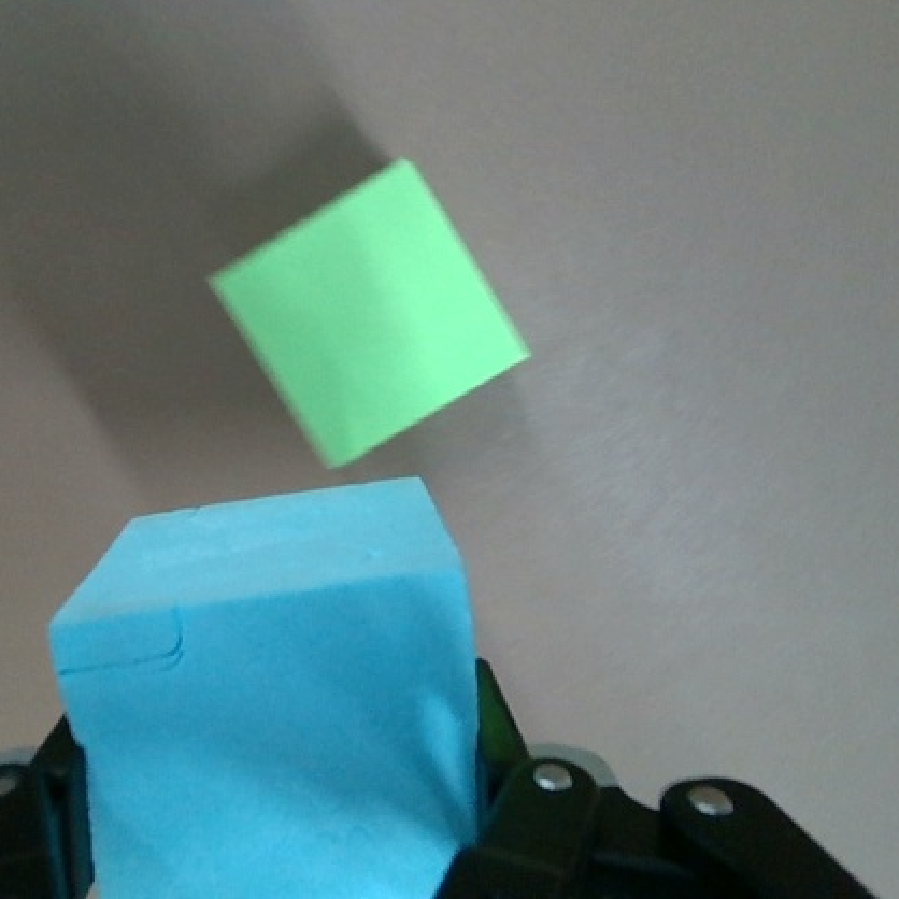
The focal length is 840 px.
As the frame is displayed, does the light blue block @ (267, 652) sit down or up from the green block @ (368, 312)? Down.
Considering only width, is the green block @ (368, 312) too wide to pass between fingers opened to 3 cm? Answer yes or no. Yes.
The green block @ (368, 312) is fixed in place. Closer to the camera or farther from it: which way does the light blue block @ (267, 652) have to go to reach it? Farther.
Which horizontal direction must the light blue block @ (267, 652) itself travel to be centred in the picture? Right.
